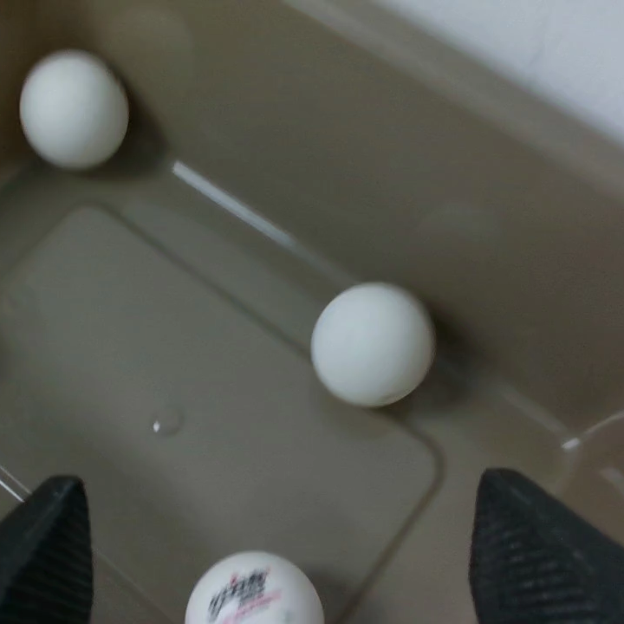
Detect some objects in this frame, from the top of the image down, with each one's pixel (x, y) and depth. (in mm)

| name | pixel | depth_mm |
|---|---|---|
| white ping pong ball | [74, 110] | 286 |
| white ping pong ball | [373, 344] | 254 |

